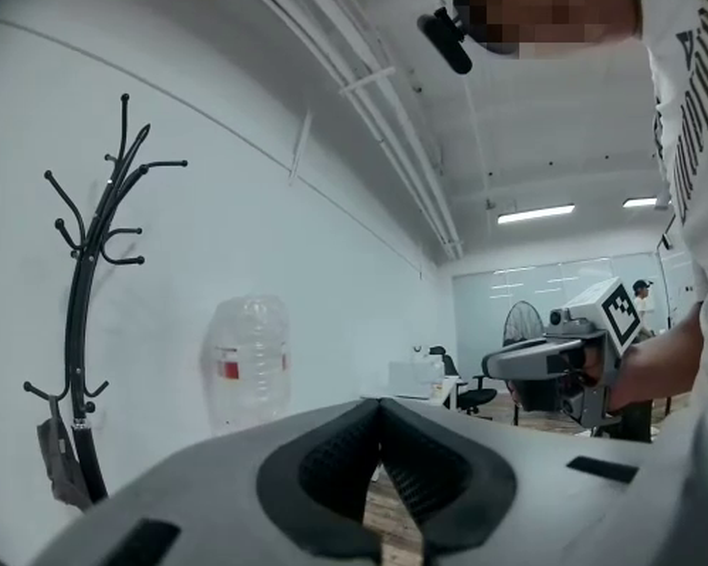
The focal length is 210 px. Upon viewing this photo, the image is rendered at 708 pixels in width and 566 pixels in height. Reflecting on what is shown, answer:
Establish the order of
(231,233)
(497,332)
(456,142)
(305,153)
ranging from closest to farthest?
(231,233) < (305,153) < (456,142) < (497,332)

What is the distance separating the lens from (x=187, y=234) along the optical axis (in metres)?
0.735

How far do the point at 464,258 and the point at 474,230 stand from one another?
0.641 m

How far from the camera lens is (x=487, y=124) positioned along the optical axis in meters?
2.159

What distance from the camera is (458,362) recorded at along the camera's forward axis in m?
3.540

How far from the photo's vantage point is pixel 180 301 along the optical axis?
68.7cm

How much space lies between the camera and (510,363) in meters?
0.174

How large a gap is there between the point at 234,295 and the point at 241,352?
33.3 cm

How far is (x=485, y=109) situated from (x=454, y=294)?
3104mm

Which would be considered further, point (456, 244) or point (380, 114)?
point (456, 244)

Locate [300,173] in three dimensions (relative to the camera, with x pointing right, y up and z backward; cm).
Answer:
(-35.5, 70.5, -130.5)

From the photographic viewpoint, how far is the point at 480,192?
122.79 inches

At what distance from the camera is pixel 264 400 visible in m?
0.653

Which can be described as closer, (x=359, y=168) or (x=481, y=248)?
(x=359, y=168)

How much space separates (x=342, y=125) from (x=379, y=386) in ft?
8.044

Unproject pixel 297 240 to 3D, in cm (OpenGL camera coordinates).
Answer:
(-33.2, 24.9, -123.6)

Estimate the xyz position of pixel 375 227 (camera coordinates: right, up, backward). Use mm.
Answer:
(206, 554, -2095)

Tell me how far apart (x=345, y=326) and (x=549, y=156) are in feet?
13.058

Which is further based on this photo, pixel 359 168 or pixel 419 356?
pixel 359 168

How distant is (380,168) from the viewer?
7.880 feet

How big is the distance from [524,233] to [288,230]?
434.5 centimetres

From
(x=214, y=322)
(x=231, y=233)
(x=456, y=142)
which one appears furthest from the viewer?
(x=456, y=142)

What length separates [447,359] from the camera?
2494 mm
